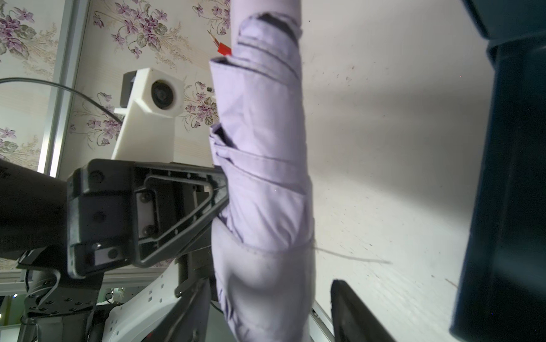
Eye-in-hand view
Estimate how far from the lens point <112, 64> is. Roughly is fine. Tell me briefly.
Approximately 45 centimetres.

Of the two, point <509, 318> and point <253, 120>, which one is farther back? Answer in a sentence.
My answer is point <509, 318>.

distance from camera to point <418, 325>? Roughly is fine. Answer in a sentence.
It's 19 centimetres away.

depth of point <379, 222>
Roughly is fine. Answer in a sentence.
It's roughly 24 centimetres from the lens.

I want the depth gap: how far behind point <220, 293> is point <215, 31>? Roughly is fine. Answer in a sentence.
That's about 43 centimetres.

